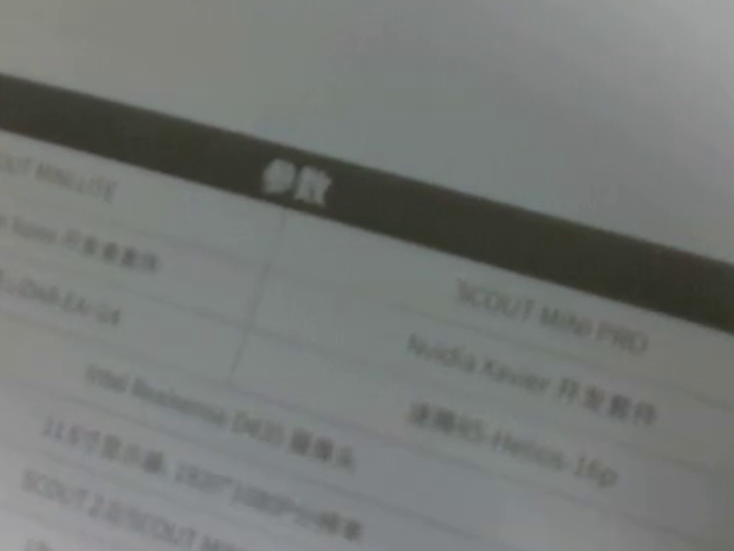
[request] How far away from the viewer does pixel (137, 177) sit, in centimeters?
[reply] 15.7 centimeters
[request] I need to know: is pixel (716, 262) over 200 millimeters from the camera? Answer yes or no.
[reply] no
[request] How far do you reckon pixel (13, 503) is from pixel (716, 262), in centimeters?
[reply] 8.9 centimeters
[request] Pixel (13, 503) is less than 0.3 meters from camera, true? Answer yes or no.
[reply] yes
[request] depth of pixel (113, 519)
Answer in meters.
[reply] 0.147 meters
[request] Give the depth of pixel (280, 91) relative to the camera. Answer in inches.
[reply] 6.1 inches
